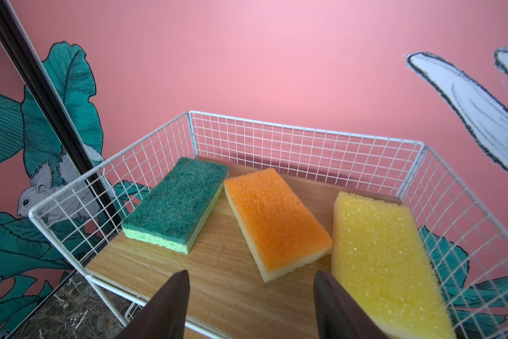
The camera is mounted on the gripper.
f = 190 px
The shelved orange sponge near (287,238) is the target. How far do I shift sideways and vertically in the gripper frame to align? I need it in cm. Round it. Right: 3cm, then down: 4cm
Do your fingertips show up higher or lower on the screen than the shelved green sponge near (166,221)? Lower
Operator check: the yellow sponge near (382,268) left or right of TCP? Right
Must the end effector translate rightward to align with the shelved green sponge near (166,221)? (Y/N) N
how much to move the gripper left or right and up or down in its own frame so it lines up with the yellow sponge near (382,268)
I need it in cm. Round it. Right: 10cm, then down: 4cm
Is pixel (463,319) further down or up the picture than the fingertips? Down
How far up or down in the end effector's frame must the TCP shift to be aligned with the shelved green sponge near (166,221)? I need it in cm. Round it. Down: 4cm
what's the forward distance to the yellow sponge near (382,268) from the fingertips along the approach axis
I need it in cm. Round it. 4cm
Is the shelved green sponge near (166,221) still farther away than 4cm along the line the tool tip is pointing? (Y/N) Y
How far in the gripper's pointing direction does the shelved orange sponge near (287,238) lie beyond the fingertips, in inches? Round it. 3in
